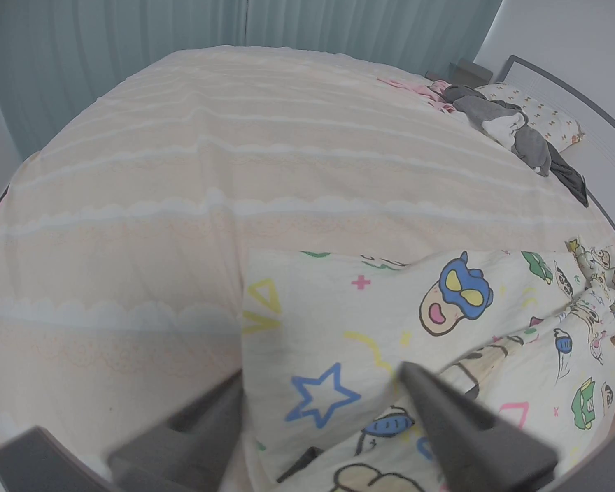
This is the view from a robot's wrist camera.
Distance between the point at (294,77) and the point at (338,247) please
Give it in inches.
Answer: My estimate is 16.6 inches.
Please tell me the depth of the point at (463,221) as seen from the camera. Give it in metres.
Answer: Estimated at 0.161 metres.
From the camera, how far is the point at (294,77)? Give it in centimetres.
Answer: Somewhere near 37.0 centimetres.
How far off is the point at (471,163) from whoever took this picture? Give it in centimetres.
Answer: Around 25.0 centimetres.
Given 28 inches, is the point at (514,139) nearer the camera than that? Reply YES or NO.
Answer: YES
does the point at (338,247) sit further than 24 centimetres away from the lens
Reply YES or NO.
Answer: NO
